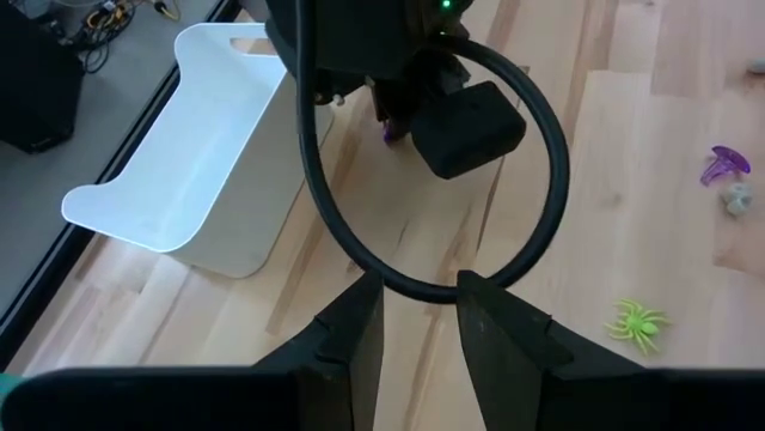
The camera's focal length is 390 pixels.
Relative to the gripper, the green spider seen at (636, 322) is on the right.
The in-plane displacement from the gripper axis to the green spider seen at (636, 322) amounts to 13.3 cm right and 7.5 cm down.
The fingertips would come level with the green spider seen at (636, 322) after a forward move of 9.0 cm.
